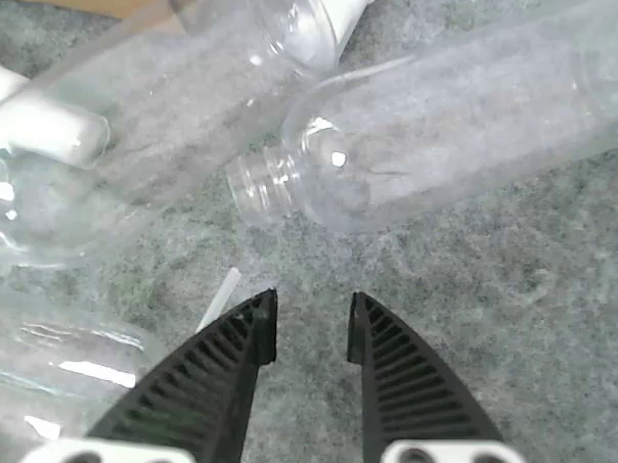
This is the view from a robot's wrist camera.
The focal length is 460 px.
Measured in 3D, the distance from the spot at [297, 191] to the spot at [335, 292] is 3 centimetres.
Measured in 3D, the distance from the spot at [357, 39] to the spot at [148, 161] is 8 centimetres.
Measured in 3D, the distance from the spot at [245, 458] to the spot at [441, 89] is 13 centimetres.
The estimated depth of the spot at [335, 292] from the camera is 14 centimetres.
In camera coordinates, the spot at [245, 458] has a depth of 13 centimetres.
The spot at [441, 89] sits 15 centimetres from the camera.
